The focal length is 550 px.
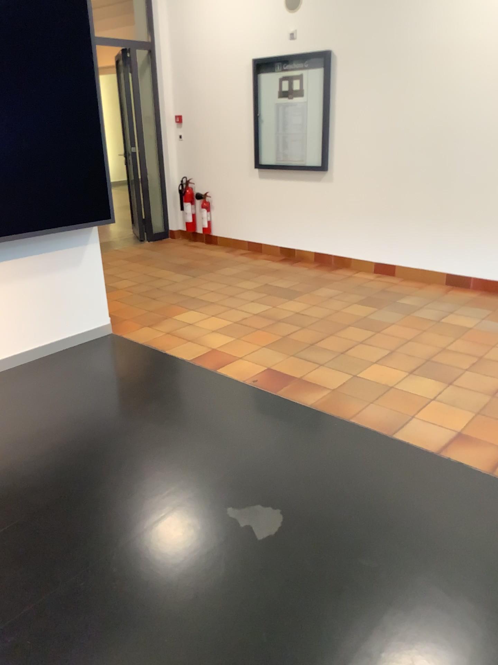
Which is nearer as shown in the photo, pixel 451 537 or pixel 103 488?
pixel 451 537

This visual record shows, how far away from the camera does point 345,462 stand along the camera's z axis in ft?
8.40

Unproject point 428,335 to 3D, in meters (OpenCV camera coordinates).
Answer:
(1.32, 0.07, 4.02)

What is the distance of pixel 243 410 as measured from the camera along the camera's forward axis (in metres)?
3.04

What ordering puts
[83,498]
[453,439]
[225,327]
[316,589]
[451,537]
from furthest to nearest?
1. [225,327]
2. [453,439]
3. [83,498]
4. [451,537]
5. [316,589]

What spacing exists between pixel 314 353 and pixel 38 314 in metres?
1.89

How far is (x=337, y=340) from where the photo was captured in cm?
396

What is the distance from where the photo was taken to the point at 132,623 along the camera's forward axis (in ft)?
5.75

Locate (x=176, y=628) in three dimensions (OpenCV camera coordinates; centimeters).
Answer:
(-23, 96, 174)

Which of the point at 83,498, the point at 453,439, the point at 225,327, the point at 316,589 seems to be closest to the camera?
the point at 316,589

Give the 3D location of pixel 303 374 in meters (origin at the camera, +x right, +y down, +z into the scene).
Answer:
(0.35, 0.31, 3.45)

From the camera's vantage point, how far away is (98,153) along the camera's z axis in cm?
358

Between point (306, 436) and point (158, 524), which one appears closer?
point (158, 524)

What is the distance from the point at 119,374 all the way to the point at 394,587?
7.10ft

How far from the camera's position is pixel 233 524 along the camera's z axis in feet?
7.16

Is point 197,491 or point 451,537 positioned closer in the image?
point 451,537

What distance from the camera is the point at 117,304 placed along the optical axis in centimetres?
471

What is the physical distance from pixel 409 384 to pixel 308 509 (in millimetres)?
1318

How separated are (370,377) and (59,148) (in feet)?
7.75

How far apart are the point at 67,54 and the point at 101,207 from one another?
93 centimetres

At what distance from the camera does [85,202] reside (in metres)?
3.57

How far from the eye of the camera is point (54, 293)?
3.76m

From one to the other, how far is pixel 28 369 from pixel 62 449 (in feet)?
3.61
